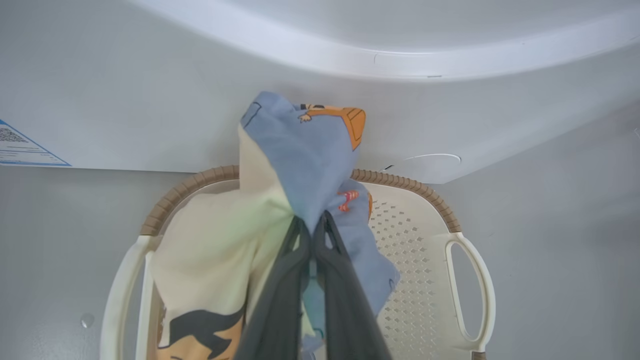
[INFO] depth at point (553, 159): 23.3 in
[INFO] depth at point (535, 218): 19.8 in
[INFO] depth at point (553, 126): 9.8 in
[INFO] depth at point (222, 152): 9.4 in
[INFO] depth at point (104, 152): 8.5 in
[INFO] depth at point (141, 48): 4.6 in
